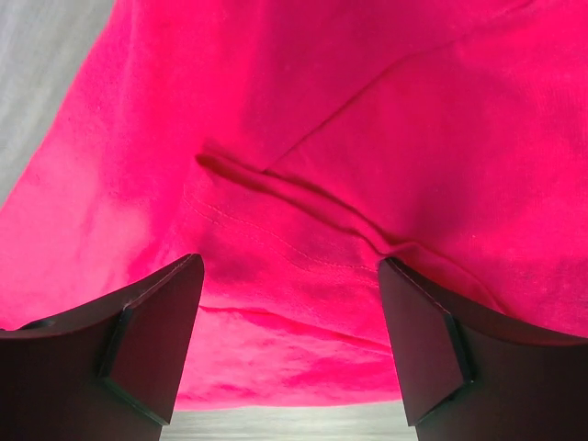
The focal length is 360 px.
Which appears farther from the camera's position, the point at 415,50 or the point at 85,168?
the point at 85,168

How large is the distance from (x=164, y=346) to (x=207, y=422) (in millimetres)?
266

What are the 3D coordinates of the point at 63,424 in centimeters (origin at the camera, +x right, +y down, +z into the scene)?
(-4.3, 3.8, 6.7)

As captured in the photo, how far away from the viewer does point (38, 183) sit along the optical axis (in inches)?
8.00

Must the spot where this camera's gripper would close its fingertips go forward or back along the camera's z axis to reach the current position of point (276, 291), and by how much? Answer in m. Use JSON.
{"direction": "forward", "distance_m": 0.025}

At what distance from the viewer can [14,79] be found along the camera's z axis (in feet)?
0.543

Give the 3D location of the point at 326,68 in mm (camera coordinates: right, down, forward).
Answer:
(10, -49, 116)

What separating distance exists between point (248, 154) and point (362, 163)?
0.046 m

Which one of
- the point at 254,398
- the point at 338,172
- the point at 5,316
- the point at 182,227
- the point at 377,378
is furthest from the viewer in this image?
the point at 5,316

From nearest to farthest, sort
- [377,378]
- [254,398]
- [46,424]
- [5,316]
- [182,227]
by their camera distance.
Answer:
[46,424] → [182,227] → [377,378] → [254,398] → [5,316]

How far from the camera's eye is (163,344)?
0.350 feet

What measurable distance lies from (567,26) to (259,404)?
0.273m

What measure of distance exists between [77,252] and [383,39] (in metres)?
0.217

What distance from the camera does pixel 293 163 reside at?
0.142 m

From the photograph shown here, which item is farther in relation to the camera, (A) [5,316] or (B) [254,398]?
(A) [5,316]

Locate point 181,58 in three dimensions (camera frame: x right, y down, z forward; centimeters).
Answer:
(-4.2, -5.9, 13.1)

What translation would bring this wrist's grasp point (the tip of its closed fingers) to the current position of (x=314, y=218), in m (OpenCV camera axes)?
(0.011, -0.019, 0.001)

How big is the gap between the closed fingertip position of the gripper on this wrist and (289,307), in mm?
39

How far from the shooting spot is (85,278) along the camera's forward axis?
236 millimetres

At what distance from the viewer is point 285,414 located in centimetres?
26.7

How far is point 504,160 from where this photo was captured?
0.381ft

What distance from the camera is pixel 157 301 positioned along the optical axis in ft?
0.334

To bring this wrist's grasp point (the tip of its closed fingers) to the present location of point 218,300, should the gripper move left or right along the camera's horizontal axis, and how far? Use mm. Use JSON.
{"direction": "left", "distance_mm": 39}

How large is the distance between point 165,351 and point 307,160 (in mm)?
83

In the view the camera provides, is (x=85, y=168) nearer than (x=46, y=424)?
No

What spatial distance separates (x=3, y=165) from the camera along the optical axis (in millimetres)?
207
